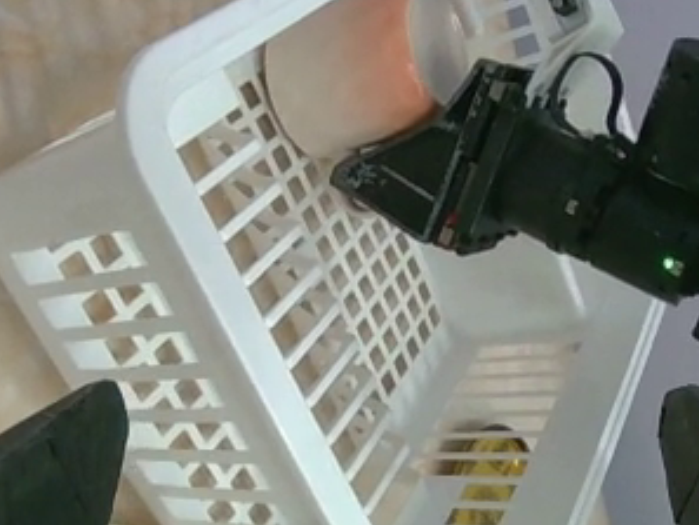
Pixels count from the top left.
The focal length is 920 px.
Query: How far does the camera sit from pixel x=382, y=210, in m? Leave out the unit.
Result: 0.511
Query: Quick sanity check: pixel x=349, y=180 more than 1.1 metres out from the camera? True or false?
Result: False
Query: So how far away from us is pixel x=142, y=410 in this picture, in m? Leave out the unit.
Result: 0.369
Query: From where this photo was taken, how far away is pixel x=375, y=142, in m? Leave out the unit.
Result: 0.517
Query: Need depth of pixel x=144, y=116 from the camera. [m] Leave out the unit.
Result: 0.271
